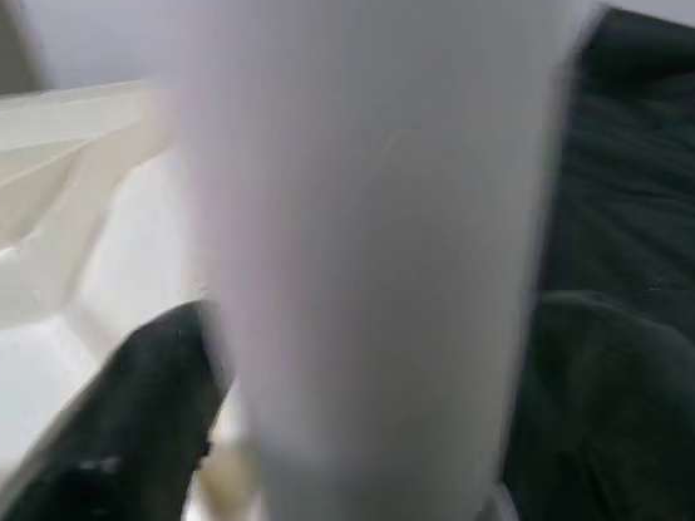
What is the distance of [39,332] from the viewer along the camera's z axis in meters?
0.217

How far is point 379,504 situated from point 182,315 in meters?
0.041

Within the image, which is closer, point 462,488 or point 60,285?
point 462,488

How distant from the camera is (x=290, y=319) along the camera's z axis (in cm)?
5.6

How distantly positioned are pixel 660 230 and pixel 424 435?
0.219 metres

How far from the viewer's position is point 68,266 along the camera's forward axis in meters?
0.252

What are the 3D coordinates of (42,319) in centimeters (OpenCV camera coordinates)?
(-13.5, 2.6, 22.2)

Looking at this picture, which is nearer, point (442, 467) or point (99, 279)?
point (442, 467)

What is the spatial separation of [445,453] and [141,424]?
0.123 ft

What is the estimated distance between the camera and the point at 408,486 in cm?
6.3

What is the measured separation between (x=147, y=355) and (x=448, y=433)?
0.042 m

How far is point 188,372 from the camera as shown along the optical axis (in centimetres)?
7.1

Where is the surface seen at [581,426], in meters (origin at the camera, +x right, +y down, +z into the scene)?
(0.033, 0.023, 0.072)

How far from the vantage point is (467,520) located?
0.232 ft

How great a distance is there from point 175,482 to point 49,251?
24.1 cm

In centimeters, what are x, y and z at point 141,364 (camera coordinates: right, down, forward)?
(-2.8, 1.4, 6.8)

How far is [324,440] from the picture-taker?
0.200 feet

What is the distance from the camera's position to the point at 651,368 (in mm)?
66

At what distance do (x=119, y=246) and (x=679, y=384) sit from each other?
0.263 m

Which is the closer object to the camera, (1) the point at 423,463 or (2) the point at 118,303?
(1) the point at 423,463

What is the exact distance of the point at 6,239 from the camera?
0.266 m
